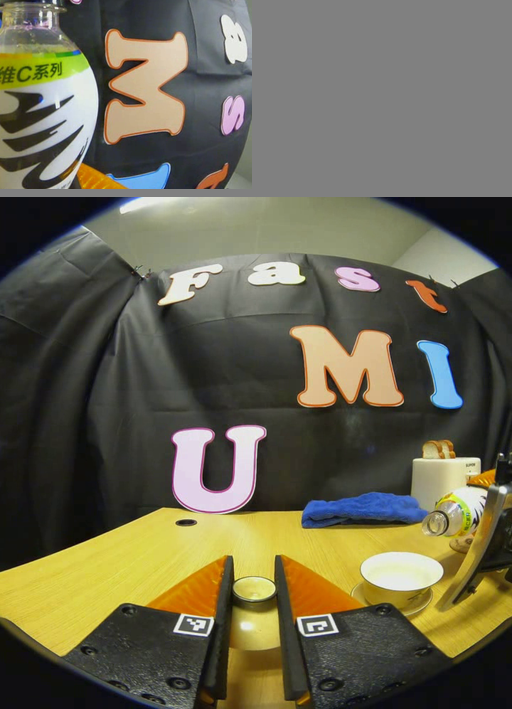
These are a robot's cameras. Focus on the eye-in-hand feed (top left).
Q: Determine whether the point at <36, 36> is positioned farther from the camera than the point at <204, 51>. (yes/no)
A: No.
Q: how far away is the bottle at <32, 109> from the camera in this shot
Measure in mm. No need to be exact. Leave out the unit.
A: 67
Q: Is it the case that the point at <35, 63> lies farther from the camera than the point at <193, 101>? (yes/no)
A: No.
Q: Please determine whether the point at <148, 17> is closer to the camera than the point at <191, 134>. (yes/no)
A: Yes.
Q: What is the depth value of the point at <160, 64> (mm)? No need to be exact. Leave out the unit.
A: 739
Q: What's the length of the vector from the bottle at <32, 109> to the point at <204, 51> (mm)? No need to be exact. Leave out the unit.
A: 927
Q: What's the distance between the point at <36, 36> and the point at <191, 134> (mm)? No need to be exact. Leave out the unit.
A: 903
